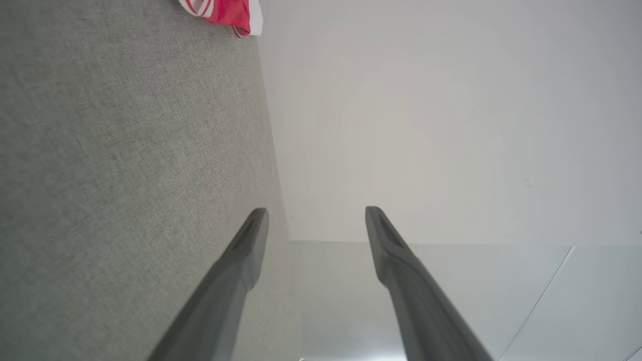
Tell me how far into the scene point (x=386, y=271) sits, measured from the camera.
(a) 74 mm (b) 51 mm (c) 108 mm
a
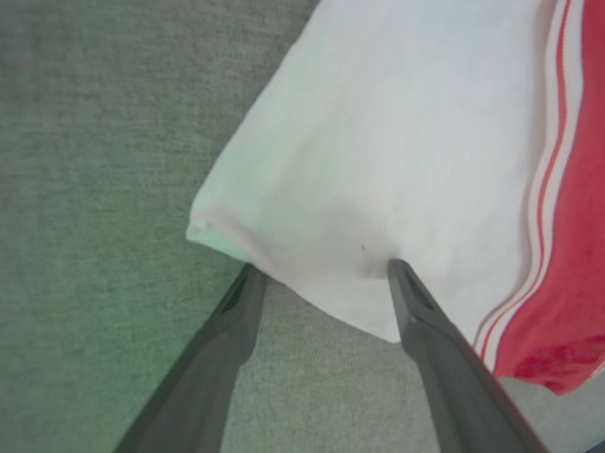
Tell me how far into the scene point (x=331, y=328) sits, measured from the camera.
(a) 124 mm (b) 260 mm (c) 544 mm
a
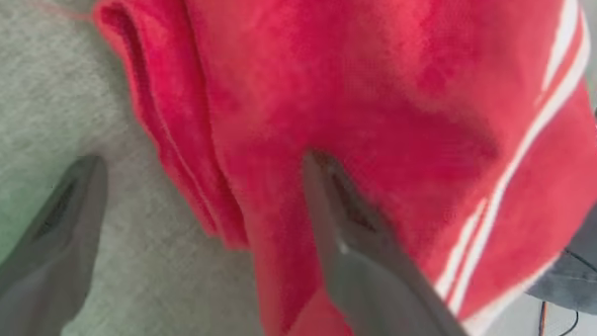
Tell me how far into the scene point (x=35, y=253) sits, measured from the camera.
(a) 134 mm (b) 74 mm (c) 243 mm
b
